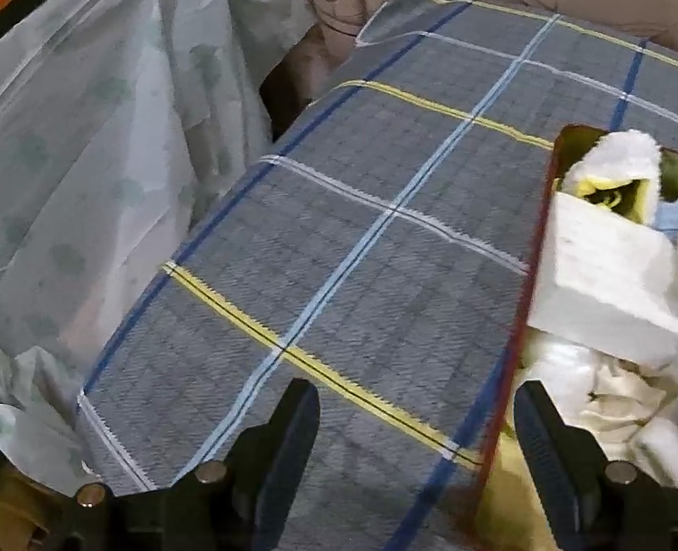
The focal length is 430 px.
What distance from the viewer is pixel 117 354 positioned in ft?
0.828

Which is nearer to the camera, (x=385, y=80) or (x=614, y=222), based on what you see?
(x=614, y=222)

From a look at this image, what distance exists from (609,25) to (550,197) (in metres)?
0.354

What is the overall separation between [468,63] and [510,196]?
0.560 feet

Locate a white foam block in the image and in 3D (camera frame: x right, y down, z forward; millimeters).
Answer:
(605,280), at (103, 2, 144)

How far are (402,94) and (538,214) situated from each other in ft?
0.532

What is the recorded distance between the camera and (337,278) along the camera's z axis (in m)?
0.249

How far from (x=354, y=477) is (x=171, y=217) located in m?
0.567

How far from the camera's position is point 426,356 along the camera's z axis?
0.214 metres

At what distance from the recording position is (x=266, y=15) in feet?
2.139

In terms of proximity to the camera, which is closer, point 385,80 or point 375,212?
point 375,212

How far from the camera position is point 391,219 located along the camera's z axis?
0.266m

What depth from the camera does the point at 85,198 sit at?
1.905ft

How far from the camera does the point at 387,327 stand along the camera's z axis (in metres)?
0.227

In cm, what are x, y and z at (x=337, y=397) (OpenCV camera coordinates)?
(-0.2, 6.1, 21.1)

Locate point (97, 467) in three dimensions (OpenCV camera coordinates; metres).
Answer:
(-0.153, 0.114, 0.213)

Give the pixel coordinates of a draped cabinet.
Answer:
(38,153)

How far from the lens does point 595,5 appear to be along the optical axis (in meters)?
0.352

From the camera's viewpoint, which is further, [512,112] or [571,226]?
[512,112]
